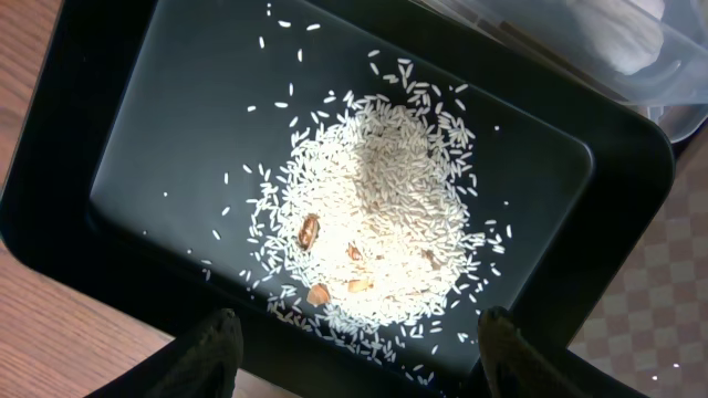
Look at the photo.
- camera distance the black tray seen at (166, 111) minus point (664, 180): 1.7 inches
- dist the black tray seen at (166, 111) to point (249, 198): 2.6 inches
- point (306, 28) distance from lens: 7.4 inches
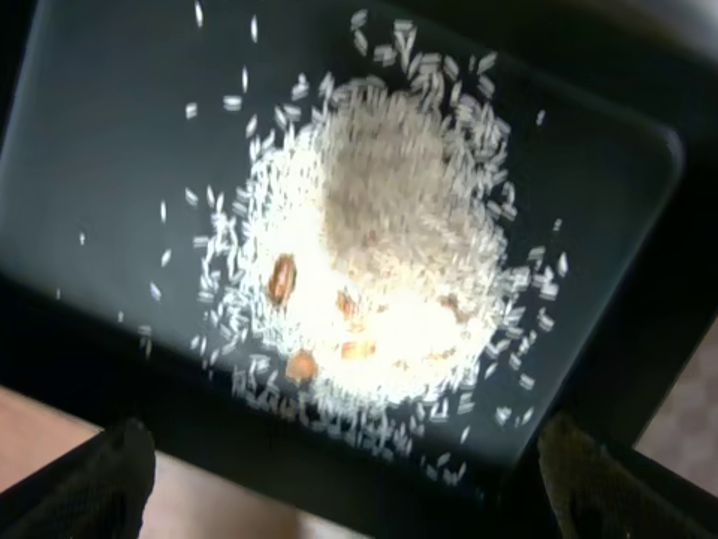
- dist point (117, 333) to the black tray seen at (57, 178): 2.7 inches
- point (350, 325) distance from lens: 7.6 inches
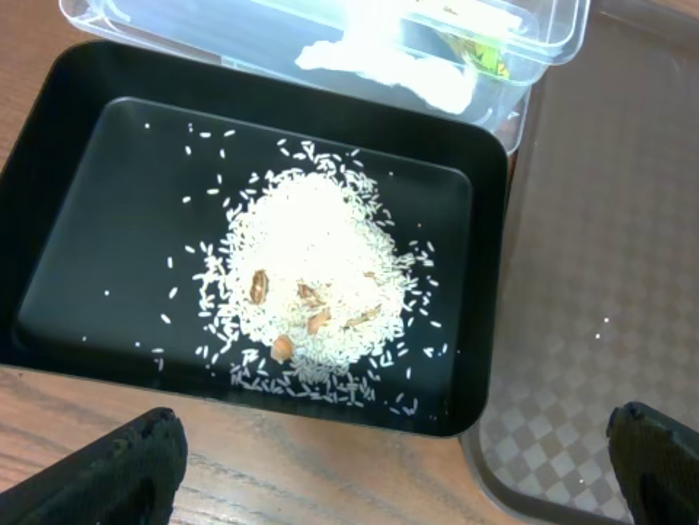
- dist the black tray seen at (98, 190) to point (661, 433): 12.5 inches
- point (274, 311) distance from lens: 11.2 inches
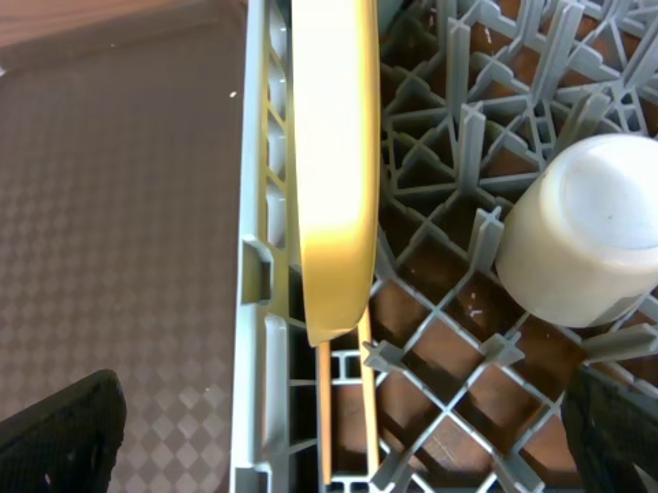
- dist point (305, 165) to the chopsticks seen at (325, 410): 7.2 inches
- the cup seen at (599, 225) distance from lens: 6.4 inches
